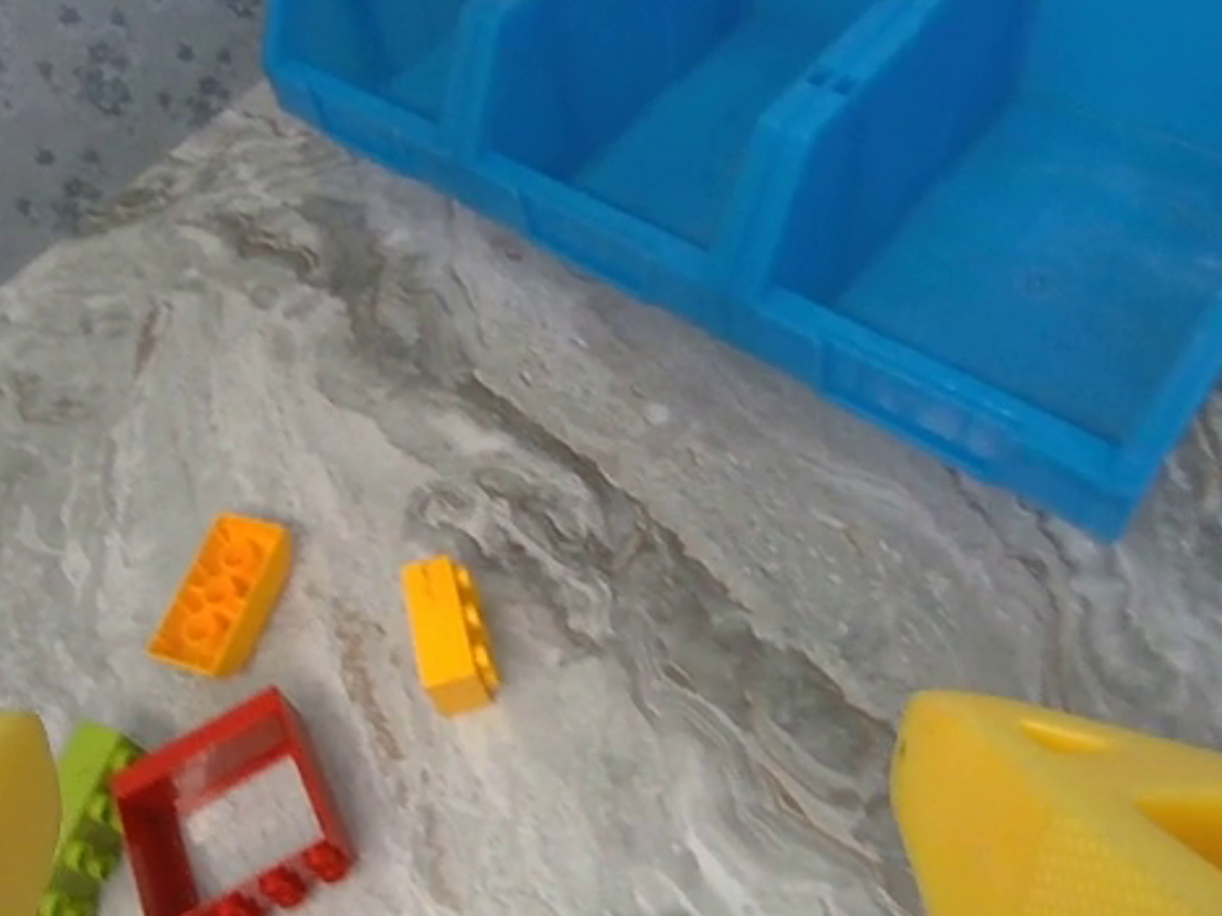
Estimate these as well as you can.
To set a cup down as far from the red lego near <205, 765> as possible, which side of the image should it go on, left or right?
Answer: right
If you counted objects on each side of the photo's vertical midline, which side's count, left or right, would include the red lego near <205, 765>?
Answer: left
